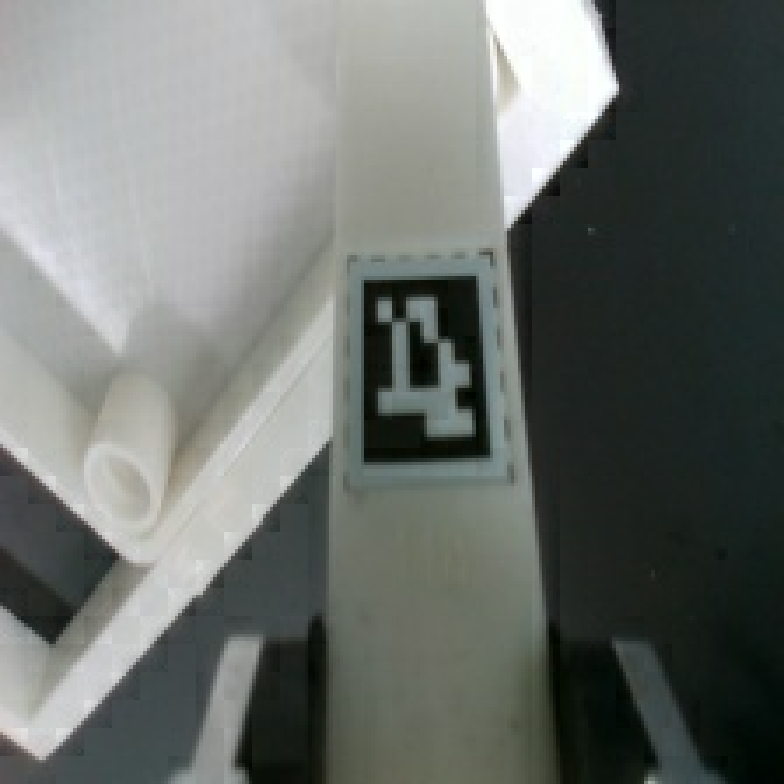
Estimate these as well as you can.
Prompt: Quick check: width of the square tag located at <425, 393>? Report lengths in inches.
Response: 1 inch.

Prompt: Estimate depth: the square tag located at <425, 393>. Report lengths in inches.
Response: 3 inches.

